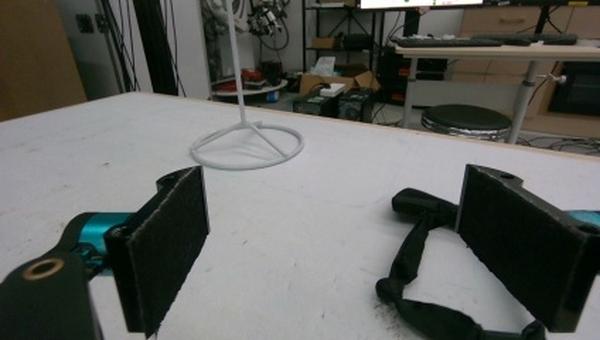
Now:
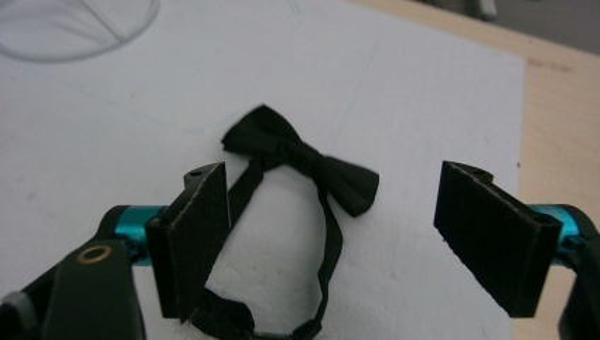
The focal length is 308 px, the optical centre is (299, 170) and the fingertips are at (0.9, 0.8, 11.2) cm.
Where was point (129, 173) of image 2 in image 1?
[315, 231]
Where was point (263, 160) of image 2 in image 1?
[427, 218]
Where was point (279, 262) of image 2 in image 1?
[471, 292]
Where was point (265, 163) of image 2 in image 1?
[428, 220]
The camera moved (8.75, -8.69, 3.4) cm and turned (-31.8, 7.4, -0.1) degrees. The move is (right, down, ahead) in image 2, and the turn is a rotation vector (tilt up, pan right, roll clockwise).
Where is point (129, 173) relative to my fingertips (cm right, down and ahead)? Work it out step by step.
Same point in image 1: (315, 231)
Lens distortion: small
With the camera's turn undone = (315, 231) rotated by (31.8, -7.4, 0.1) degrees = (274, 54)
Shift in x = 274 − 129 = 145 px
Pixels from centre = 274 − 299 = -25 px
Depth = (focal length × move right − pixels from centre × move ahead) ÷ shift = (308 × 8.75 − (-25) × 3.4) ÷ 145 = (2695 − (-85)) ÷ 145 = 2780 ÷ 145 = 19.2 cm
Right of the camera = (x − centre x) × depth ÷ focal length = (129 − 299) × 19.2 ÷ 308 = -10.6 cm
Down from the camera = (y − centre y) × depth ÷ focal length = (173 − 170) × 19.2 ÷ 308 = 0.2 cm
From the fingertips = (right, down, depth) − fingertips = (-10.6, 0.2, 19.2) − (0.9, 0.8, 11.2) = (-11.5, -0.6, 8.0) cm
Would the fingertips close on that exact spot? no
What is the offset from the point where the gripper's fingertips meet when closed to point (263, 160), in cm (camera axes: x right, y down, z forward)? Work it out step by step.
Same point in image 1: (427, 218)
Lens distortion: small
With the camera's turn undone = (427, 218) rotated by (31.8, -7.4, 0.1) degrees = (389, 41)
Shift in x = 389 − 263 = 126 px
Pixels from centre = 389 − 299 = 90 px
Depth = (focal length × move right − pixels from centre × move ahead) ÷ shift = (308 × 8.75 − 90 × 3.4) ÷ 126 = (2695 − 306) ÷ 126 = 2389 ÷ 126 = 19.0 cm
Right of the camera = (x − centre x) × depth ÷ focal length = (263 − 299) × 19.0 ÷ 308 = -2.2 cm
Down from the camera = (y − centre y) × depth ÷ focal length = (160 − 170) × 19.0 ÷ 308 = -0.6 cm
From the fingertips = (right, down, depth) − fingertips = (-2.2, -0.6, 19.0) − (0.9, 0.8, 11.2) = (-3.1, -1.4, 7.8) cm
Would the fingertips close on that exact spot? no
